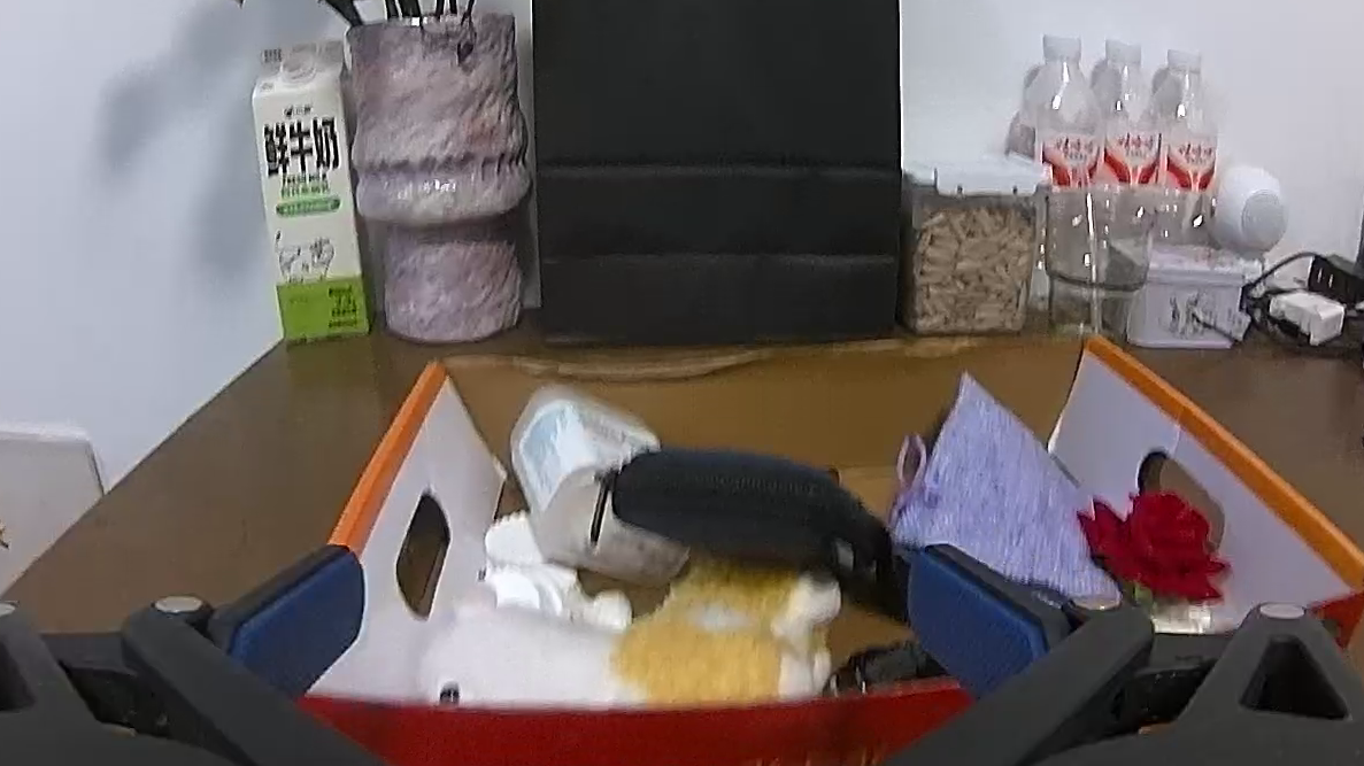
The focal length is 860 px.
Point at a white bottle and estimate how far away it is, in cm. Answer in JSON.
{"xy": [571, 480], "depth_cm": 33.4}
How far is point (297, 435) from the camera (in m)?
0.51
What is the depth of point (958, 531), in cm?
28.1
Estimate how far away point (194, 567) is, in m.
0.37
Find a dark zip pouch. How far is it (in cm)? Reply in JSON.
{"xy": [738, 503], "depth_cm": 25.0}
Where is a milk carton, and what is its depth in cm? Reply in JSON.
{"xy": [307, 199], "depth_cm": 64.1}
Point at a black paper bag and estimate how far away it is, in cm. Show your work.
Pixel: (715, 113)
Endpoints: (535, 119), (900, 109)
Size in pixels = √((900 - 535)² + (119 - 109)²) = 365 px
True size ≈ 25.9 cm
Depth = focal length · true size / size in pixels = 860 · 25.9 / 365 = 61.0 cm
